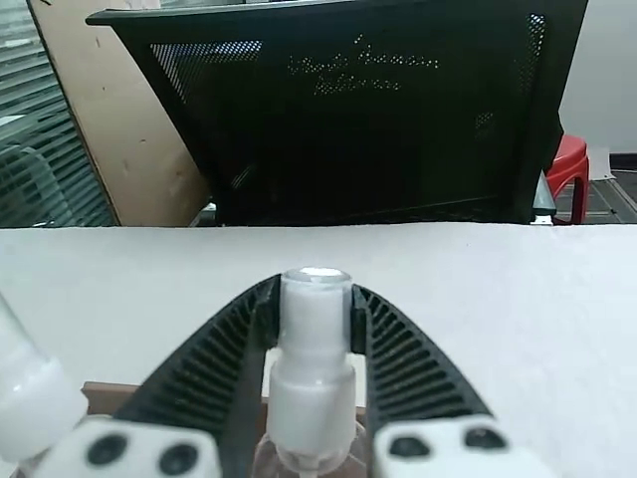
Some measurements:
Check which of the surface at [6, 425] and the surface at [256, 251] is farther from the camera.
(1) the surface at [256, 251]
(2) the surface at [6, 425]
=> 1
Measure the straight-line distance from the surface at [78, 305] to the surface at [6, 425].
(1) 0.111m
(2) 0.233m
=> 2
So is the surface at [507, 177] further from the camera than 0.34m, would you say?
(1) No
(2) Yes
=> 2
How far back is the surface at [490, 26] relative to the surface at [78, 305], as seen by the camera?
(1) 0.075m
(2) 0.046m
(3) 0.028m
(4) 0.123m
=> 4
